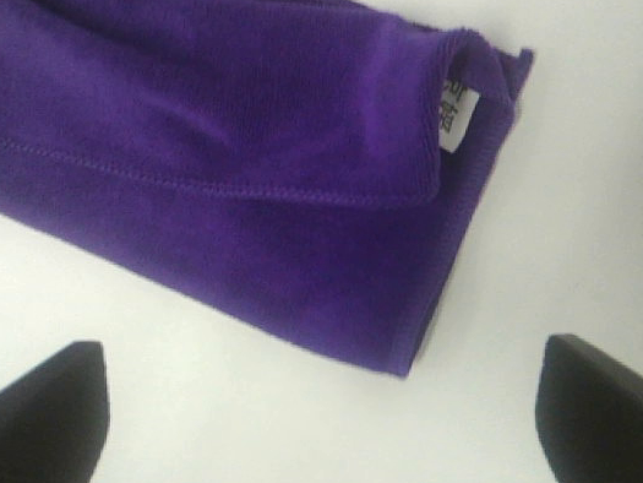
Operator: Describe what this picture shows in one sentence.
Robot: A folded purple cloth with a small white tag lies on a plain white surface, with two dark gripper fingertips at the bottom corners.
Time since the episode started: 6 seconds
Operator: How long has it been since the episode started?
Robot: 6 seconds
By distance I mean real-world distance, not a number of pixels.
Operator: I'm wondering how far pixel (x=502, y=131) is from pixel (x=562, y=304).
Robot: The estimated distance from pixel (x=502, y=131) to pixel (x=562, y=304) is 2.6 inches.
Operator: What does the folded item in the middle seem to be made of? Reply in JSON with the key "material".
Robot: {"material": "soft fabric"}
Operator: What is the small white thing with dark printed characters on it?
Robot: A fabric tag
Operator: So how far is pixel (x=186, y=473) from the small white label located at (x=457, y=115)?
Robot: In the real scene, pixel (x=186, y=473) and the small white label located at (x=457, y=115) are separated by 6.9 inches, point to point.
